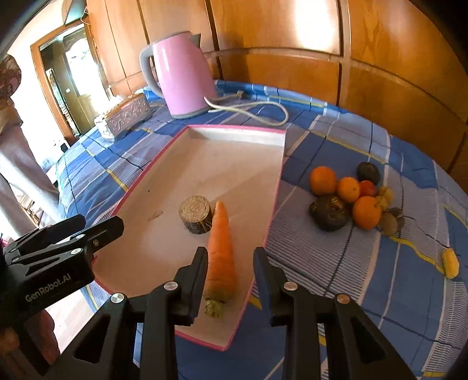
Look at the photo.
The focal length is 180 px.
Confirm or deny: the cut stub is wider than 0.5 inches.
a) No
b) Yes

b

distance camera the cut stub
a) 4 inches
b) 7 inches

b

